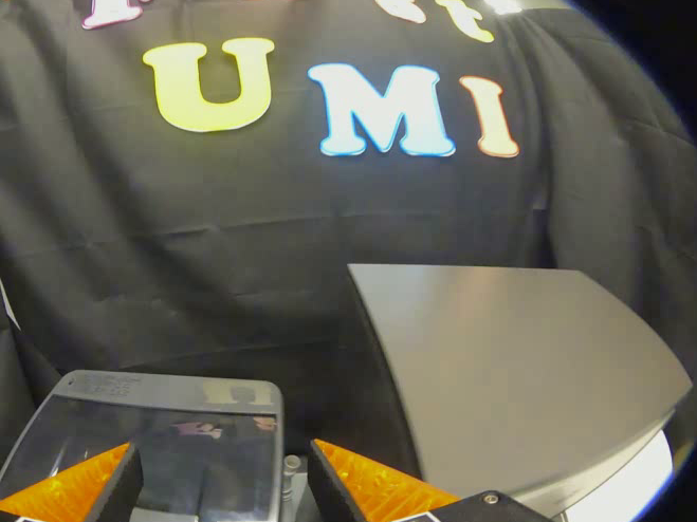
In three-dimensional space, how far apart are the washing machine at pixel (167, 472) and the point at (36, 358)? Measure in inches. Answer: 26.0 inches
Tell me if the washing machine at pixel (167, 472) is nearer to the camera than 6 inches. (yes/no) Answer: no
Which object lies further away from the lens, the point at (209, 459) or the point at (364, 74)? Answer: the point at (364, 74)
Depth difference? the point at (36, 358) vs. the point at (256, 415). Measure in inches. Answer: 6.8 inches
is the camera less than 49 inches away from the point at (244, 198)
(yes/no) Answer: yes
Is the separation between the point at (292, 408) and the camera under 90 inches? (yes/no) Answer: yes
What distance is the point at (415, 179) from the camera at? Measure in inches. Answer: 35.2 inches
